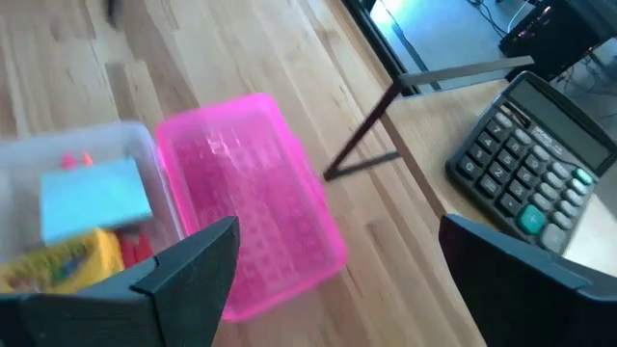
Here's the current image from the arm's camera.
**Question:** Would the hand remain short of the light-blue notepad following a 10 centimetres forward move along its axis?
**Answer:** yes

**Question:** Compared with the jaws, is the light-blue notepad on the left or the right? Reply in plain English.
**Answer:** I'm going with left.

